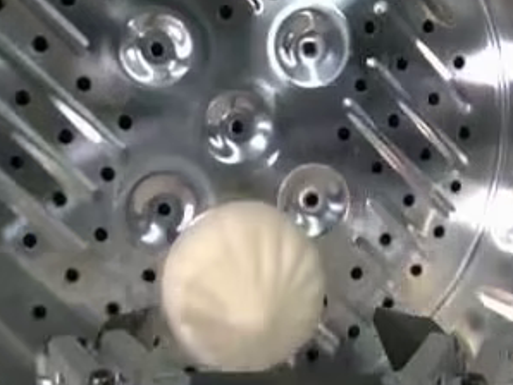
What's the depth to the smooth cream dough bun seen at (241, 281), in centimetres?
24 cm
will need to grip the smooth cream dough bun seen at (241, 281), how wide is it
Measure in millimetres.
72 mm
